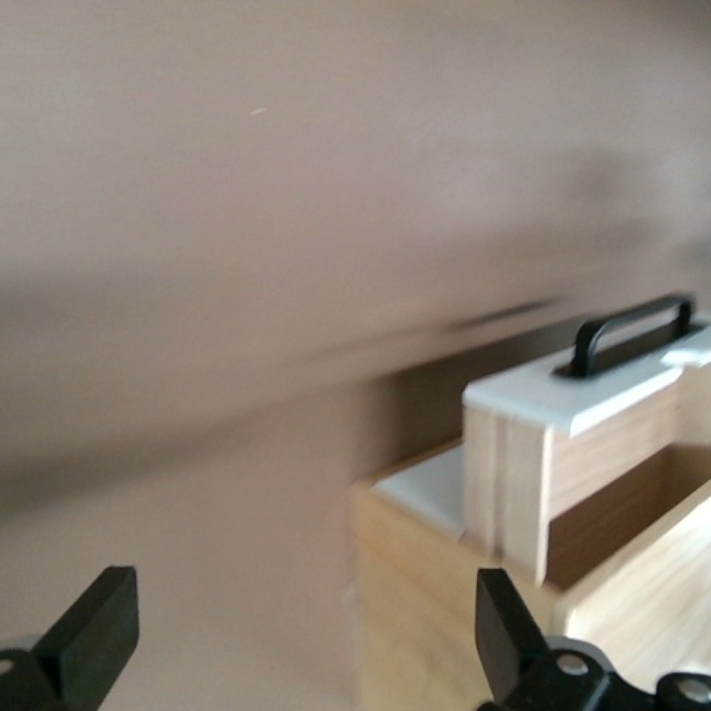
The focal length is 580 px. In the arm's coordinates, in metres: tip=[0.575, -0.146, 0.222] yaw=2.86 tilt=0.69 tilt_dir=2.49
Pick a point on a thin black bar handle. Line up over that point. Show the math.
Thin black bar handle: pixel (588, 334)
Where the gripper would land: (95, 379)
Error right in the picture: about 0.283 m
Error up in the picture: about 0.005 m
Picture right, in the arm's axes = (cos(yaw), sin(yaw)) = (cos(2.86), sin(2.86)) = (-0.961, 0.278)
Picture up, in the arm's axes = (-sin(yaw), cos(yaw)) = (-0.278, -0.961)
Move = error right * picture right + error up * picture up = 0.283 * (-0.961, 0.278) + 0.005 * (-0.278, -0.961) = (-0.273, 0.074) m
New position = tip + move = (0.575, -0.146) + (-0.273, 0.074) = (0.302, -0.072) m
Length of the move = sqrt((-0.273)^2 + 0.074^2) = 0.283 m
Lined up already (within 0.02 m)? 0.283 >= 0.02, so no
